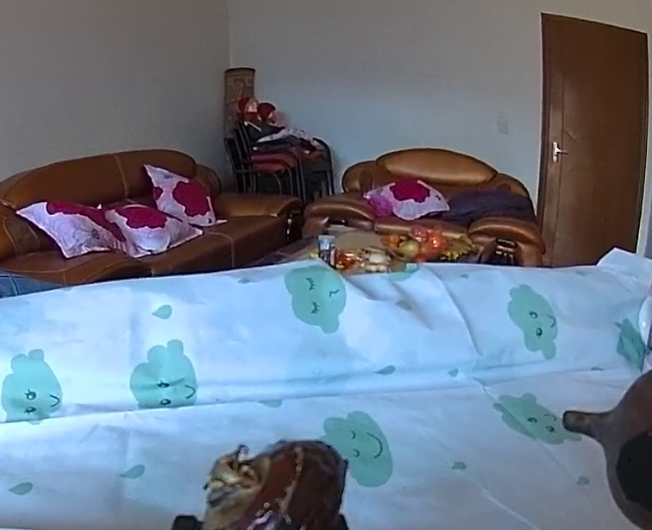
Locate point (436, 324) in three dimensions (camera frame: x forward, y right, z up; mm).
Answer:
(380, 81, -41)

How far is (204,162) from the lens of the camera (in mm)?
4082

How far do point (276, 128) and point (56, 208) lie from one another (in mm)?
2203

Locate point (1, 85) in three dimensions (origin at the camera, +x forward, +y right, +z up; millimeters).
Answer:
(2287, -1611, 1054)

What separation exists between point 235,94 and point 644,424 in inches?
182.52

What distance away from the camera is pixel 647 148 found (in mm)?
3640

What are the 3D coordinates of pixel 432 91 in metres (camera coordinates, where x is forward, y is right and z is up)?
(4.049, 0.864, 1.418)

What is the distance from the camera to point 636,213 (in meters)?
3.781

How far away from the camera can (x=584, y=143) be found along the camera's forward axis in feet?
12.491

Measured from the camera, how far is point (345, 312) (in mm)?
376

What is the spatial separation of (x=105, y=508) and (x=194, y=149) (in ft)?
13.101

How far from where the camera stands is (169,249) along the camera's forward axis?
240.3 centimetres

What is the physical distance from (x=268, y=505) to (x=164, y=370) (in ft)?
0.826

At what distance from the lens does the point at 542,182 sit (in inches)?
156.08

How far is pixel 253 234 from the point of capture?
2.961 metres

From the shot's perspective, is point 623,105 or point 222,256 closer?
point 222,256

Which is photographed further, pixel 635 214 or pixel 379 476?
pixel 635 214

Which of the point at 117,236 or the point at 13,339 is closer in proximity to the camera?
the point at 13,339

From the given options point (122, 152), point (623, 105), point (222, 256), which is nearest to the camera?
point (222, 256)

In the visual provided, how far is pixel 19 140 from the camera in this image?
7.987ft

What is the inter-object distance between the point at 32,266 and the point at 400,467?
199.0 centimetres

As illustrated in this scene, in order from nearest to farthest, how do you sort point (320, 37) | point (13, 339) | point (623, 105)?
point (13, 339)
point (623, 105)
point (320, 37)

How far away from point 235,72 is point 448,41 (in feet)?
5.981
